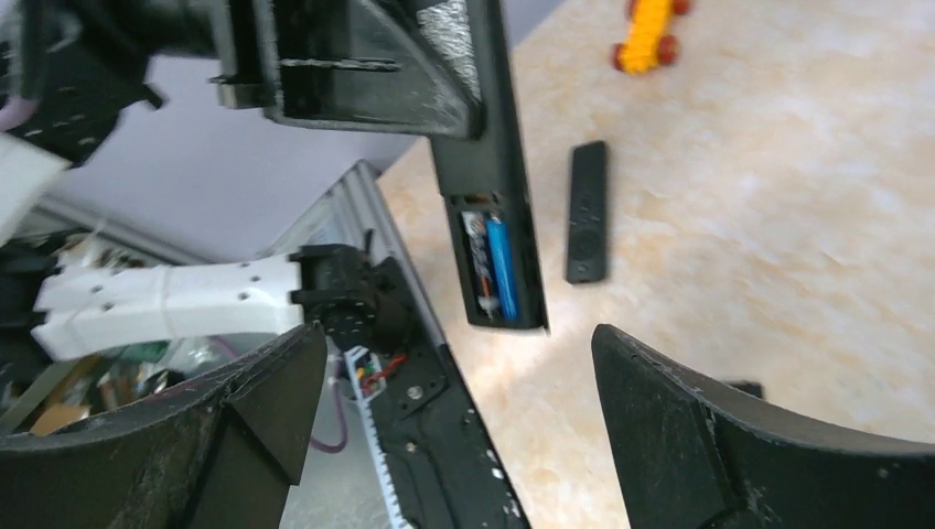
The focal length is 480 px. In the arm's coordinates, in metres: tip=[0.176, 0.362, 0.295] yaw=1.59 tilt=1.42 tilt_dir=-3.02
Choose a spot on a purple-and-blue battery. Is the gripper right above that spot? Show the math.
Purple-and-blue battery: at (497, 241)
Where the gripper would land: (663, 451)
Gap right in the image ≈ 0.004 m
Gap up in the image ≈ 0.045 m
Image right, in the arm's axes = (cos(yaw), sin(yaw)) = (cos(1.59), sin(1.59)) = (-0.019, 1.000)
Image up, in the arm's axes = (-sin(yaw), cos(yaw)) = (-1.000, -0.019)
Move = gap right × image right + gap up × image up = 0.004 × (-0.019, 1.000) + 0.045 × (-1.000, -0.019) = (-0.045, 0.003) m
New position = tip + move = (0.176, 0.362) + (-0.045, 0.003) = (0.131, 0.365) m
Distance to move = √((-0.045)² + 0.003²) = 0.045 m
Lined up (within 0.02 m)? 0.045 ≥ 0.02, so no
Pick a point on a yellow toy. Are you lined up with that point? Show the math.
Yellow toy: at (647, 50)
Where the gripper would land: (663, 451)
Gap right in the image ≈ 0.068 m, after correcting for the viewing angle (in raw pixels, the point is left of the landing spot)
Gap up in the image ≈ 0.364 m
Image right, in the arm's axes = (cos(yaw), sin(yaw)) = (cos(1.59), sin(1.59)) = (-0.019, 1.000)
Image up, in the arm's axes = (-sin(yaw), cos(yaw)) = (-1.000, -0.019)
Move = gap right × image right + gap up × image up = 0.068 × (-0.019, 1.000) + 0.364 × (-1.000, -0.019) = (-0.365, 0.061) m
New position = tip + move = (0.176, 0.362) + (-0.365, 0.061) = (-0.189, 0.423) m
Distance to move = √((-0.365)² + 0.061²) = 0.370 m
Lined up (within 0.02 m)? 0.370 ≥ 0.02, so no
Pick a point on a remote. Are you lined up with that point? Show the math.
Remote: at (586, 261)
Where the gripper would land: (663, 451)
Gap right in the image ≈ -0.033 m
Gap up in the image ≈ 0.167 m
Image right, in the arm's axes = (cos(yaw), sin(yaw)) = (cos(1.59), sin(1.59)) = (-0.019, 1.000)
Image up, in the arm's axes = (-sin(yaw), cos(yaw)) = (-1.000, -0.019)
Move = gap right × image right + gap up × image up = -0.033 × (-0.019, 1.000) + 0.167 × (-1.000, -0.019) = (-0.166, -0.036) m
New position = tip + move = (0.176, 0.362) + (-0.166, -0.036) = (0.010, 0.326) m
Distance to move = √((-0.166)² + (-0.036)²) = 0.170 m
Lined up (within 0.02 m)? 0.170 ≥ 0.02, so no
